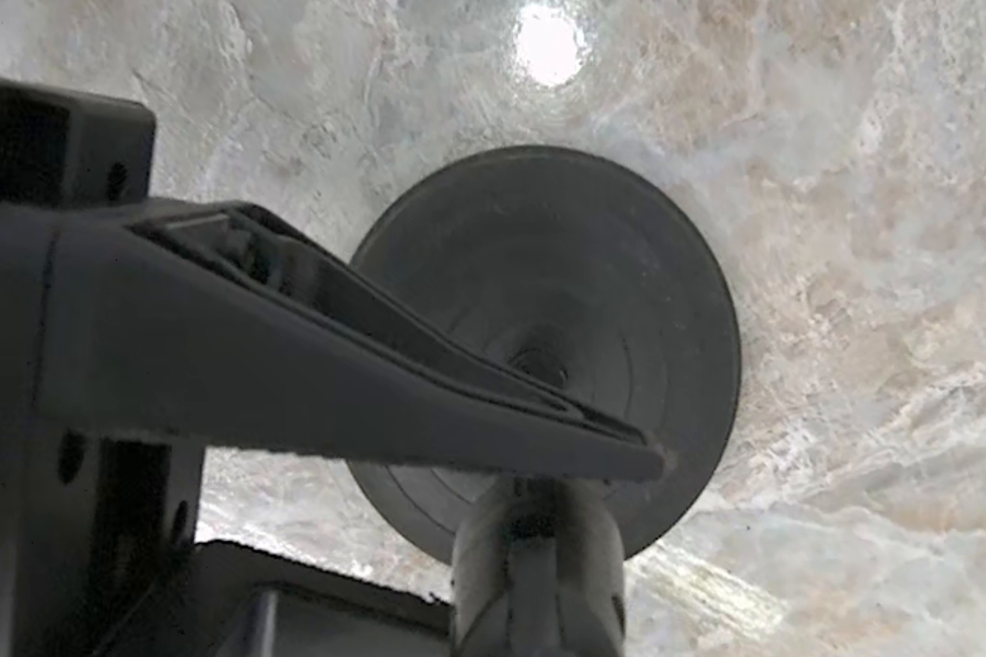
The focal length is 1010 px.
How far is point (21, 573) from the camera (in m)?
0.115
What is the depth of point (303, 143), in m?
0.275
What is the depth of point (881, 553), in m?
0.300
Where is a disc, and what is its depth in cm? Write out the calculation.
Pixel: (538, 252)
Edges: (448, 165), (722, 453)
Apparent size = √((722 - 448)² + (453 - 165)²) = 398 px
Actual size ≈ 10.7 cm
Distance from the camera = focal length × actual size / apparent size = 1010 × 10.7 / 398 = 27.2 cm
